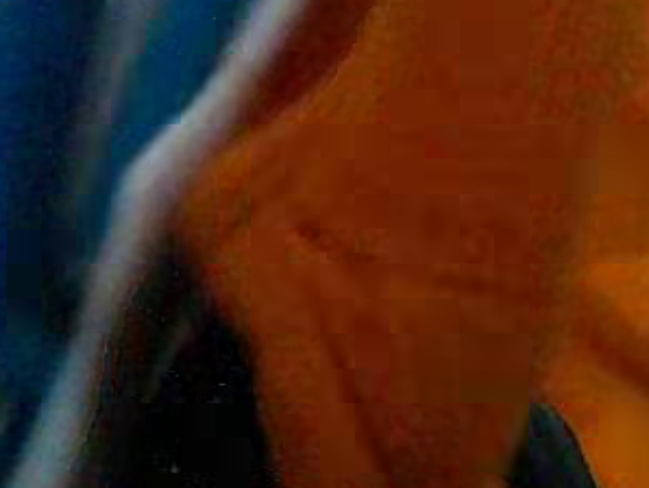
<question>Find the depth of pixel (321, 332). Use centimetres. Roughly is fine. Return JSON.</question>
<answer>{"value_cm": 6}</answer>
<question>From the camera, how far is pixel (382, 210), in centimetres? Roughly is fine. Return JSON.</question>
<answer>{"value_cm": 6}</answer>
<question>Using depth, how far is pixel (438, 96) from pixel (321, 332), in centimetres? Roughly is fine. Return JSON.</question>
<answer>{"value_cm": 2}</answer>
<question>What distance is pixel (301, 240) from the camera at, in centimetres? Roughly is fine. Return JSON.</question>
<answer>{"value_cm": 6}</answer>
